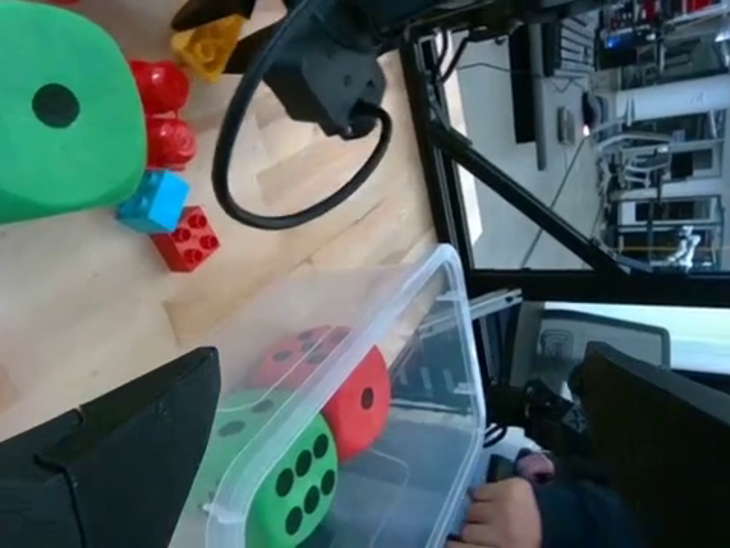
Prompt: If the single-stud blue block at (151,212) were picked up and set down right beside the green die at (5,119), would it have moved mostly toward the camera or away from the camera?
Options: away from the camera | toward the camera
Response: toward the camera

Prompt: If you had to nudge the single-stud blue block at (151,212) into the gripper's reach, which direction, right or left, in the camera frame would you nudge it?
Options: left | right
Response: right

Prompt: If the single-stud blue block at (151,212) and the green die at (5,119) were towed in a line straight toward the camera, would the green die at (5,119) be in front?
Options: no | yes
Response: yes

